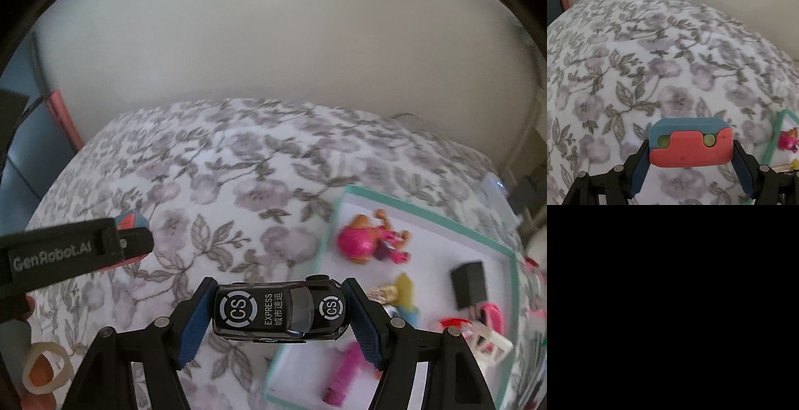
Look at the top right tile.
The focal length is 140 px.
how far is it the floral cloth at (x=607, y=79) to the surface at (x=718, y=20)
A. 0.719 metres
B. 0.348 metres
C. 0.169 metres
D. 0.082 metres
B

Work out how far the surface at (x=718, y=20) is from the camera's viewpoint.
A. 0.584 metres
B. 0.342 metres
B

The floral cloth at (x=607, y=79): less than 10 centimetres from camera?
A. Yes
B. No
B

